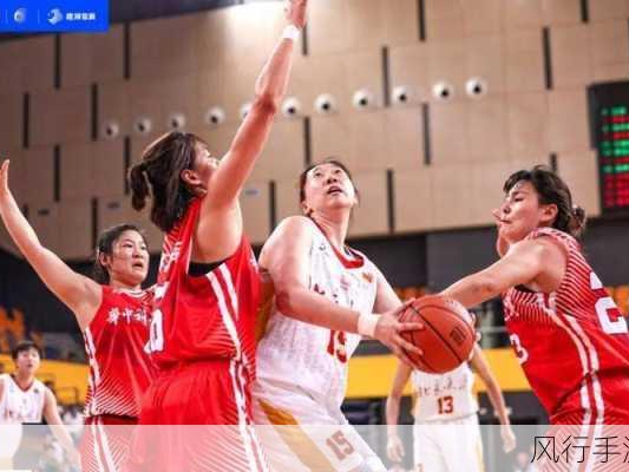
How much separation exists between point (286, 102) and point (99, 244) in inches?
610

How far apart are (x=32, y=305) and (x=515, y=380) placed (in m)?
11.2

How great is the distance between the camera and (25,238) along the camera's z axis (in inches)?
175

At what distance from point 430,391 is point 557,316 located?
16.5 feet

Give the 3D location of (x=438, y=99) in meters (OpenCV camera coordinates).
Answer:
(2.40, -2.64, 19.47)

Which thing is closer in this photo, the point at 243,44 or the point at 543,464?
the point at 543,464

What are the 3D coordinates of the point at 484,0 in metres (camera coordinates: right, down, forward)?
(3.32, -4.60, 19.62)

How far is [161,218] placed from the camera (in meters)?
3.50

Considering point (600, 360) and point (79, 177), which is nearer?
point (600, 360)

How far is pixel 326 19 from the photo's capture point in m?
20.7

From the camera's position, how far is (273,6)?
68.6 feet

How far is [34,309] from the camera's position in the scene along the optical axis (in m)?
21.8

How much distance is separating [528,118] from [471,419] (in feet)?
37.2

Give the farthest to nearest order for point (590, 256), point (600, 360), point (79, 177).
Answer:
point (79, 177), point (590, 256), point (600, 360)

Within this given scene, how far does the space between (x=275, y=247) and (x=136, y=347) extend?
1402mm

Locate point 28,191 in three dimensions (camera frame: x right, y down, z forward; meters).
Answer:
(-6.26, -0.97, 22.12)

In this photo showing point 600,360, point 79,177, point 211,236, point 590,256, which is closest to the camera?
point 211,236

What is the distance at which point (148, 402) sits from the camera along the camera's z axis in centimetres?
332

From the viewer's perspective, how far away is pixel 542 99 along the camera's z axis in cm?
1891

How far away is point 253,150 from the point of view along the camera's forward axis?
10.6 ft

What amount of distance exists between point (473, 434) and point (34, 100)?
1659cm

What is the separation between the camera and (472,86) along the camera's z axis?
19.2m
